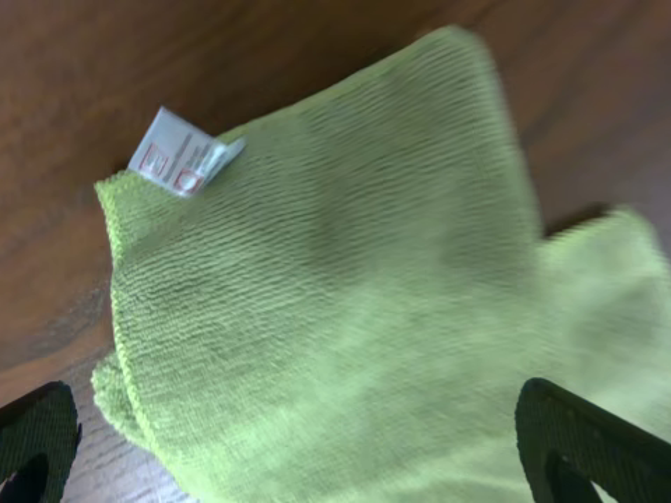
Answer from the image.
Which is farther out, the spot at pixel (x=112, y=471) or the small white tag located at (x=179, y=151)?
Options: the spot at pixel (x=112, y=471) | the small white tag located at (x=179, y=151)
the spot at pixel (x=112, y=471)
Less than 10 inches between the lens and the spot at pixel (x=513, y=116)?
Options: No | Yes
Yes
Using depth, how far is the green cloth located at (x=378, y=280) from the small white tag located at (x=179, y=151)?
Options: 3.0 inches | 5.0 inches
3.0 inches
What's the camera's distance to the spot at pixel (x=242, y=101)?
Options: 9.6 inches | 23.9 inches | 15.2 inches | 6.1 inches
6.1 inches
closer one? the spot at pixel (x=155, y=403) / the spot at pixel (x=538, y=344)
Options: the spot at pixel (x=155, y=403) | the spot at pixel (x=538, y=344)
the spot at pixel (x=155, y=403)
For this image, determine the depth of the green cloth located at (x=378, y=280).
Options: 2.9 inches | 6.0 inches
6.0 inches
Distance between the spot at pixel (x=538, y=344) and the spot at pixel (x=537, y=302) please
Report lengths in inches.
0.6 inches
